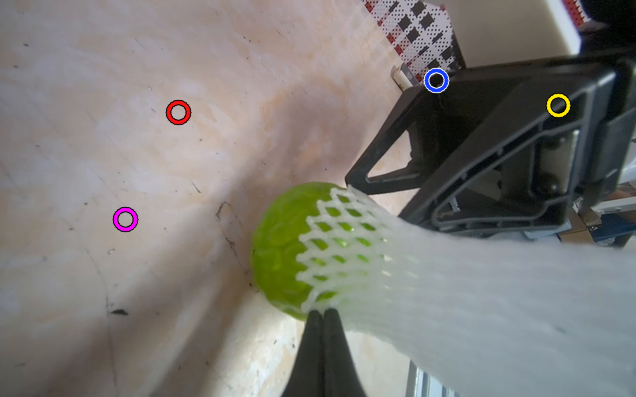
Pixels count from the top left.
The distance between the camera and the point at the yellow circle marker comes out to 8.3 cm.
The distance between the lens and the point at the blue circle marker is 14.5 cm.
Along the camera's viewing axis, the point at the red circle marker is 14.4 cm out.
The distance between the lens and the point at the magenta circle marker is 11.1 cm.
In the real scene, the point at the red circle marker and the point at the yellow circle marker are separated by 19.2 cm, point to point.
